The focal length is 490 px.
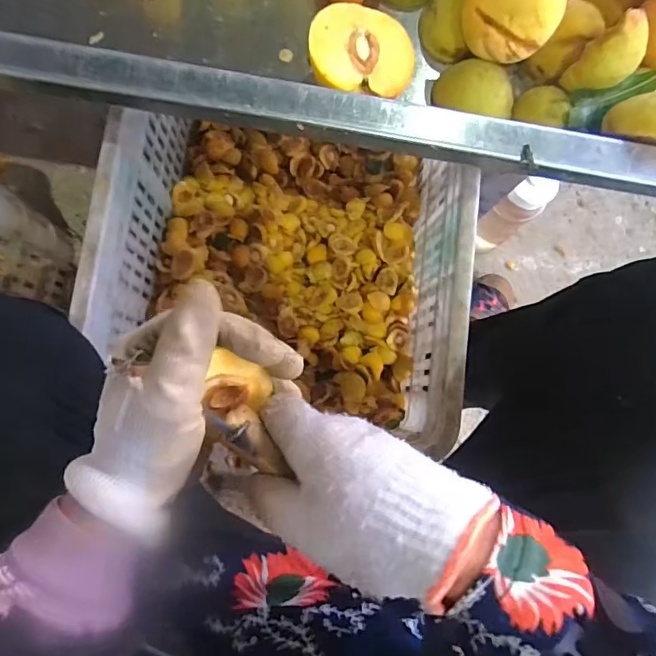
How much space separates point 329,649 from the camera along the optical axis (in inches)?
11.11

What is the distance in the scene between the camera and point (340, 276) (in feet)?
2.15

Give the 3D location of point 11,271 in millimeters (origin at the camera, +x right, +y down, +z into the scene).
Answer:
(-397, -71, 611)

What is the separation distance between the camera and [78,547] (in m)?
0.24

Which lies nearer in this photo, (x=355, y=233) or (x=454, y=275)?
(x=454, y=275)

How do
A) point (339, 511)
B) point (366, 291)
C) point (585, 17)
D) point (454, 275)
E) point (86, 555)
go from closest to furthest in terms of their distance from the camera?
point (339, 511) < point (86, 555) < point (585, 17) < point (454, 275) < point (366, 291)

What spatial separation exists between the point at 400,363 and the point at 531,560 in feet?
1.34

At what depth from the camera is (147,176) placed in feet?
1.89

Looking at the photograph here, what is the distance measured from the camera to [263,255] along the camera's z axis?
0.69 m

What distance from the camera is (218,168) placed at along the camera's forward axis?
2.315 ft

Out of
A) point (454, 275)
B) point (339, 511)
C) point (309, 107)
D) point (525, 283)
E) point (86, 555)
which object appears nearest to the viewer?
point (339, 511)

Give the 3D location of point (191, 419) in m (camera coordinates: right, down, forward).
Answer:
(-0.067, 0.045, 0.242)

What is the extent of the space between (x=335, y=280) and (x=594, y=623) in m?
0.50

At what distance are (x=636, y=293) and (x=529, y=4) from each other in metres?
0.21

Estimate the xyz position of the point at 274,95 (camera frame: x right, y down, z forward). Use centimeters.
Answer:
(-3.3, -14.6, 30.4)

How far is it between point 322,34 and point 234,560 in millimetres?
362

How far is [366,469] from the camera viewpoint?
0.23m

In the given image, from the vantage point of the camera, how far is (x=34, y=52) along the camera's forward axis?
0.31 m

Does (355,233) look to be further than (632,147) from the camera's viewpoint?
Yes

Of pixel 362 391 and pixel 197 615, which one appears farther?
pixel 362 391

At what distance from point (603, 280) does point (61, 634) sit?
41.1 cm

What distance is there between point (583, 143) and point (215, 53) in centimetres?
27.0

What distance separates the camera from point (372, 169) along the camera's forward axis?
2.314ft
